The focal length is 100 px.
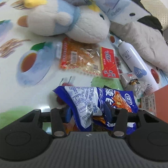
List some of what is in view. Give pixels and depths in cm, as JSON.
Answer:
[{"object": "white spray can", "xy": [134, 64], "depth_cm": 30.7}, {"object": "worktop", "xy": [12, 92], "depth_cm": 15.0}, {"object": "plush toy", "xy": [68, 22], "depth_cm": 18.2}]

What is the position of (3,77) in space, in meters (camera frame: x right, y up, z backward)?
(-0.156, 0.011, -0.149)

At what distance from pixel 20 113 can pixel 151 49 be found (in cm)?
57.1

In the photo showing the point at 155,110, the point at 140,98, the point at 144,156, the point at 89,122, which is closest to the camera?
the point at 144,156

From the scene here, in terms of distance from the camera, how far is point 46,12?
155mm

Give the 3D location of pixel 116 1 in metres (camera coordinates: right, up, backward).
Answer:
(0.078, 0.203, -0.180)

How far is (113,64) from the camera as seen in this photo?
0.28 meters

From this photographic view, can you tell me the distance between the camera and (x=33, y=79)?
0.591ft

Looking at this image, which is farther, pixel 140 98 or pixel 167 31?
pixel 167 31

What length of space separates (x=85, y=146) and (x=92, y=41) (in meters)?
0.24

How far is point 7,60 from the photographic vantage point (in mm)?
163

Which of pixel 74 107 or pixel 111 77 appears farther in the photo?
pixel 111 77

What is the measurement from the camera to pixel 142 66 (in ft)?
0.98

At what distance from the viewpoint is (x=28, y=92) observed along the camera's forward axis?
16.6cm

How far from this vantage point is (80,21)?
7.83 inches

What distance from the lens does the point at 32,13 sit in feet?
0.50

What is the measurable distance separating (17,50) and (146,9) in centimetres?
185.0

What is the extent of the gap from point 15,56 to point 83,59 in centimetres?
16.1
